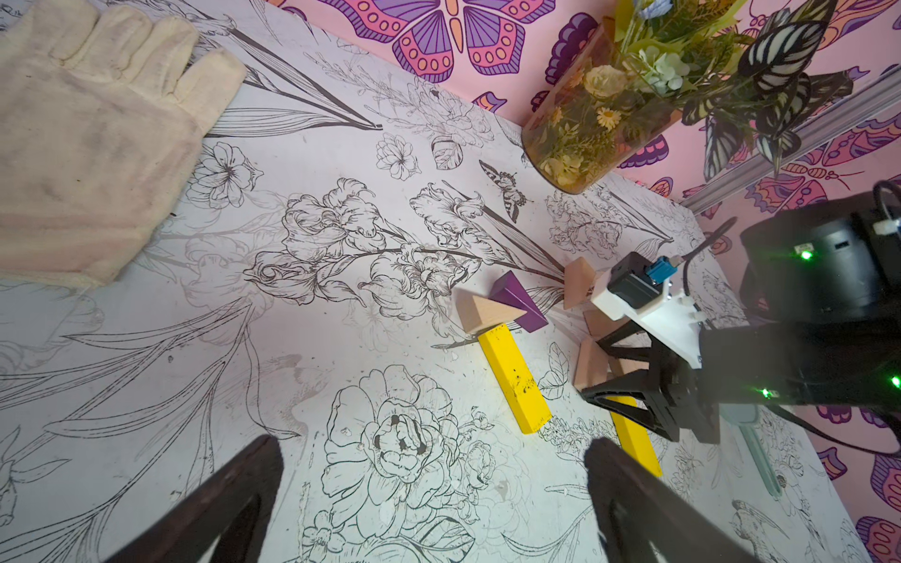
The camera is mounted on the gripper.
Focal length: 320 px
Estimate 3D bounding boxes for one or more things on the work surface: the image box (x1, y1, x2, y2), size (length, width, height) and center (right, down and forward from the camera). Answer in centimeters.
1. yellow rectangular block: [478, 325, 552, 434]; [8.9, 3.1, 1.5]; [5.7, 8.4, 30.1] cm

